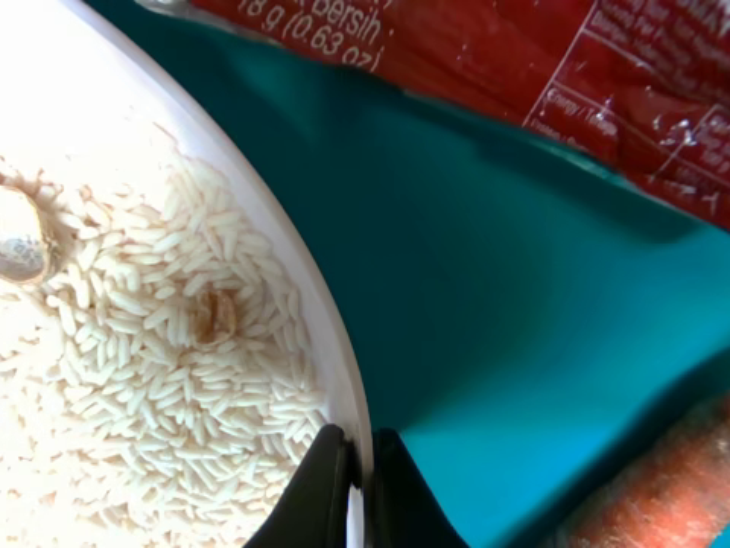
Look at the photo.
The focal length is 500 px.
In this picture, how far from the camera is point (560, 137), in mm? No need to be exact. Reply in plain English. Measured from the camera, point (560, 137) is 67 millimetres away.
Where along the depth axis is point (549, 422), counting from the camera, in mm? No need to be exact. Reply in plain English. The picture puts point (549, 422) at a depth of 100 millimetres.
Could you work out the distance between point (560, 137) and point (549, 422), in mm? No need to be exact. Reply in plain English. The actual distance between point (560, 137) and point (549, 422) is close to 59 millimetres.
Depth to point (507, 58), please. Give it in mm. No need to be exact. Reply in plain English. The scene depth at point (507, 58) is 66 millimetres.
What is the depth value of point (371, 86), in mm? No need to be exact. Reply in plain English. From the viewpoint of this photo, point (371, 86) is 80 millimetres away.
